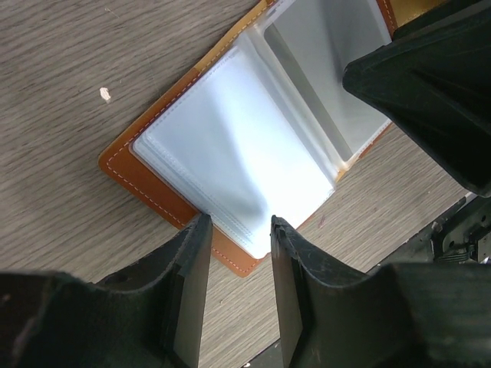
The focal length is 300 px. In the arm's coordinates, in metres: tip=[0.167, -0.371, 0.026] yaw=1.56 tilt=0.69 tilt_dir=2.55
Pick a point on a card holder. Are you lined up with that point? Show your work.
Card holder: pixel (154, 159)
Where the gripper would land if it went straight down: (236, 219)
Gap right in the image ≈ -0.037 m
Gap up in the image ≈ 0.034 m
Image right, in the arm's axes = (cos(yaw), sin(yaw)) = (cos(1.56), sin(1.56)) = (0.011, 1.000)
Image up, in the arm's axes = (-sin(yaw), cos(yaw)) = (-1.000, 0.011)
Move = gap right × image right + gap up × image up = -0.037 × (0.011, 1.000) + 0.034 × (-1.000, 0.011) = (-0.034, -0.037) m
Goal = tip + move = (0.167, -0.371) + (-0.034, -0.037) = (0.133, -0.408) m
Distance to move = √((-0.034)² + (-0.037)²) = 0.050 m
Lined up (within 0.02 m)? 0.050 ≥ 0.02, so no
